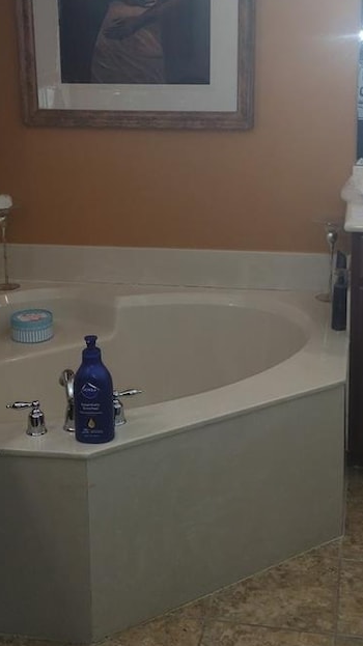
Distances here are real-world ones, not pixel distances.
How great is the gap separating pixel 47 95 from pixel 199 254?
82 cm

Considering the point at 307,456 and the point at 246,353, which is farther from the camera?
the point at 246,353

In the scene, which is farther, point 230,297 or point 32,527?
point 230,297

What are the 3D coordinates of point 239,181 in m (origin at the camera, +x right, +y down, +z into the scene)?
(0.21, -0.52, 3.21)

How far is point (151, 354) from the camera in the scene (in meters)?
3.22

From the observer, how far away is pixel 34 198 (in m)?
3.38

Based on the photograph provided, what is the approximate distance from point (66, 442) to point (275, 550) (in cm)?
72

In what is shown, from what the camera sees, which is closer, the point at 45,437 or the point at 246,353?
the point at 45,437

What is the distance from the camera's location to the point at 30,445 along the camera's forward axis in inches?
85.2

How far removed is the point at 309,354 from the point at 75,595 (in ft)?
3.16

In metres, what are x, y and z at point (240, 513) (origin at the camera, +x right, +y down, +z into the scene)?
(0.16, 0.51, 2.41)

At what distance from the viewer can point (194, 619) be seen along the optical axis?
233 centimetres

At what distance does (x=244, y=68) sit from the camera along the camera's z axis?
3057mm

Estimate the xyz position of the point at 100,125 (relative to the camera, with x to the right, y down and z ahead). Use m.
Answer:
(-0.30, -0.73, 3.23)

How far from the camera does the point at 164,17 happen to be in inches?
120

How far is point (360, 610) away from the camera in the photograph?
234 centimetres

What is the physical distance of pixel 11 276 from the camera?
3.49 metres

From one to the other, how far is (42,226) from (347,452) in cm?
143

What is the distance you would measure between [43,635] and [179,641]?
0.34 meters

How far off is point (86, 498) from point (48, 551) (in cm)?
18

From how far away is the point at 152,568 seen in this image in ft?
7.53
